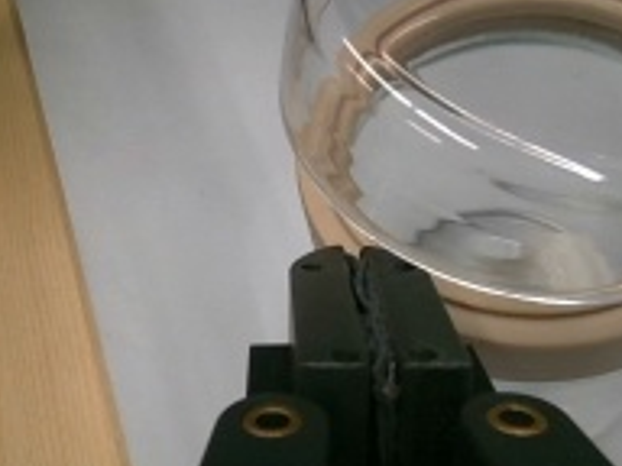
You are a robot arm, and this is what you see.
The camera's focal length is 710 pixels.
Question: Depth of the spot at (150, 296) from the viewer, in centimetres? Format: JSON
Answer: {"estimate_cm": 22.6}

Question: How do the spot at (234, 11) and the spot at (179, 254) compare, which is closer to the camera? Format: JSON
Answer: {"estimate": "spot at (179, 254)"}

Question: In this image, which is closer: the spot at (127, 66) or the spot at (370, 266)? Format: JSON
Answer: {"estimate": "spot at (370, 266)"}

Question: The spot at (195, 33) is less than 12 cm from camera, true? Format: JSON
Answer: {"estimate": false}

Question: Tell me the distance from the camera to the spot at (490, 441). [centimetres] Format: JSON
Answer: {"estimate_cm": 6.6}

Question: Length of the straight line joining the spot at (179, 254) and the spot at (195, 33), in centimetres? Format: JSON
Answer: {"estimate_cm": 9.9}

